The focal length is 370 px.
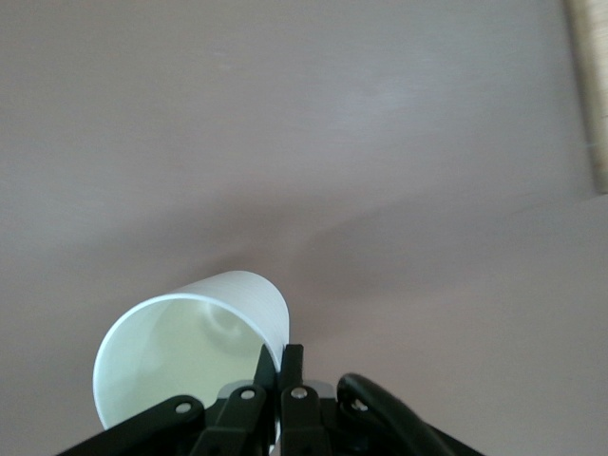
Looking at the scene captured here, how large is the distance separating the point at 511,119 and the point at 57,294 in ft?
1.219

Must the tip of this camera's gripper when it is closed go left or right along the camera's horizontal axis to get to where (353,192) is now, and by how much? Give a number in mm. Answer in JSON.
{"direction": "right", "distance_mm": 46}

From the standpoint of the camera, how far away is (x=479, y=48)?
25.2 centimetres

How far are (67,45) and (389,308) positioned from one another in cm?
30.4

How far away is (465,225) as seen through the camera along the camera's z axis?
275mm

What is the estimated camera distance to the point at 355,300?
0.288m

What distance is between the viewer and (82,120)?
26.7cm

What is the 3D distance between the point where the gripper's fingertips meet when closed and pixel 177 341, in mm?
63

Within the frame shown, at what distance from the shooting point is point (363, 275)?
284 mm

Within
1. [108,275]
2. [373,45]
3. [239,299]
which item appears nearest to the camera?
[239,299]

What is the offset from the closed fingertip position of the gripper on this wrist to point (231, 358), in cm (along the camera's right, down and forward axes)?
(-3.2, 1.5, 4.8)

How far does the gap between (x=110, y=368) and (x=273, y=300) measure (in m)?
0.088

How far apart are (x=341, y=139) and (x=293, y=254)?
9.3cm

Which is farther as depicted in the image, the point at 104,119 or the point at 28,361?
the point at 28,361

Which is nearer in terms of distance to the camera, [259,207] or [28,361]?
[259,207]

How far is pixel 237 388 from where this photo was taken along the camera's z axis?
4.83 inches

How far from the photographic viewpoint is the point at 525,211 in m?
0.272

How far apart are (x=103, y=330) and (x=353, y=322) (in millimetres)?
204

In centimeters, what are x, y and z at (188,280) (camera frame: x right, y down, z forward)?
(-9.2, 4.0, 28.8)

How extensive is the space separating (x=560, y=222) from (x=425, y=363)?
150mm

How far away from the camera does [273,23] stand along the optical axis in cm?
25.2

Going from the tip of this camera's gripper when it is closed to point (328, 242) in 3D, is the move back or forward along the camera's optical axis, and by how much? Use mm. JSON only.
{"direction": "forward", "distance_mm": 116}

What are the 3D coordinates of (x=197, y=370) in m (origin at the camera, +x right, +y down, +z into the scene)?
(-0.057, 0.075, 0.193)

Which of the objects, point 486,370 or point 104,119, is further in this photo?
point 486,370

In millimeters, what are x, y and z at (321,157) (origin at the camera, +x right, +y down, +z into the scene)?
(11, -53, 268)

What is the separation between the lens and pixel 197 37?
255 mm

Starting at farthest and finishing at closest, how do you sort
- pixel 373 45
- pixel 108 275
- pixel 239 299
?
pixel 108 275 → pixel 373 45 → pixel 239 299
